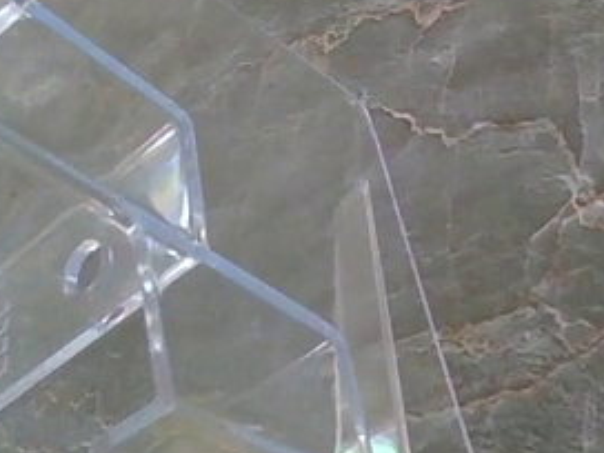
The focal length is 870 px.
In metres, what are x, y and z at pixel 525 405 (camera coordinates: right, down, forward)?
(0.030, 0.024, 0.115)

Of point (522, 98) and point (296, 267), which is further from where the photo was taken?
point (296, 267)

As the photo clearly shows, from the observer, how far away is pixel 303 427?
0.132 m

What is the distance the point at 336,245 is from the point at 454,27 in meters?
0.043

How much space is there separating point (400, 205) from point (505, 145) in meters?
0.021

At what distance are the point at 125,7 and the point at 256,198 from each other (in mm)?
92

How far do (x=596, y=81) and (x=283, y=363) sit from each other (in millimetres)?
65

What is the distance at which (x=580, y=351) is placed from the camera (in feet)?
0.366

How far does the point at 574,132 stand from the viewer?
125 mm

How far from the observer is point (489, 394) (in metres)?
0.119

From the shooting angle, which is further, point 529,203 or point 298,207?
point 298,207

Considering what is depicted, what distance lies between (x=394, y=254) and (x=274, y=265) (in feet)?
0.086

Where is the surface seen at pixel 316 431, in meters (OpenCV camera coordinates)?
(0.002, 0.031, 0.131)

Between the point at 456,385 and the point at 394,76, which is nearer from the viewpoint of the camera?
the point at 456,385

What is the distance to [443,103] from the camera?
14.5cm

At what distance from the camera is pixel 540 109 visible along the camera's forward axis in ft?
0.428

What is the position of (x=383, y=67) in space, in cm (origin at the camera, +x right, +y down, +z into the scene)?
(1.5, -2.9, 15.9)

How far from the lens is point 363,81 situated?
6.33 inches

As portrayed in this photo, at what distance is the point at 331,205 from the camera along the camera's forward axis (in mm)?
154

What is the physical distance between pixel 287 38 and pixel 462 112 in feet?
0.177

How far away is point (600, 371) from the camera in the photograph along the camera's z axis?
109 millimetres
